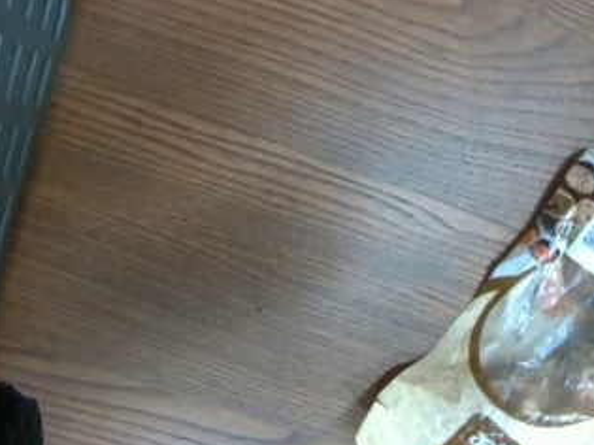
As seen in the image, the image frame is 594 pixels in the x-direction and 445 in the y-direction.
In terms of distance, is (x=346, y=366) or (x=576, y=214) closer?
(x=576, y=214)

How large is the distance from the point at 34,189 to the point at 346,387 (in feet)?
0.731

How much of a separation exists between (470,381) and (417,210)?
0.350ft

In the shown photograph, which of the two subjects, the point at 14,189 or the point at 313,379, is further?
the point at 313,379

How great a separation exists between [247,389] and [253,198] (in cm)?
11.7

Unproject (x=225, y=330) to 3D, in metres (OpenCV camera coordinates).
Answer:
(-0.043, 0.066, 0.378)

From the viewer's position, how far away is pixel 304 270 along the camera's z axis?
374 millimetres

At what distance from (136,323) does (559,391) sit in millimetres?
251

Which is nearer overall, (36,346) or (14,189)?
(14,189)

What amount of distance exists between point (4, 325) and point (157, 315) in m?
0.092

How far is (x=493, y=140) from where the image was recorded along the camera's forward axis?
36.6 centimetres

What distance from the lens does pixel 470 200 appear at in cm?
36.9

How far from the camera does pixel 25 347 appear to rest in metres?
0.380

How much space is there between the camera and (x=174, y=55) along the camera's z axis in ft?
1.195

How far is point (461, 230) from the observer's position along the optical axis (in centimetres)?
37.1

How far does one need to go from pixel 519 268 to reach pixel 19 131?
11.38 inches

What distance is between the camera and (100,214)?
1.222 ft

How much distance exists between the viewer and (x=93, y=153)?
1.212 ft

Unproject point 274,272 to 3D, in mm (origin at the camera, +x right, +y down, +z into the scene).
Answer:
(-13, 30, 374)

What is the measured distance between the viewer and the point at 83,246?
0.374 m

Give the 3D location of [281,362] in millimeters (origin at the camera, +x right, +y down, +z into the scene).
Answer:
(-9, 86, 379)
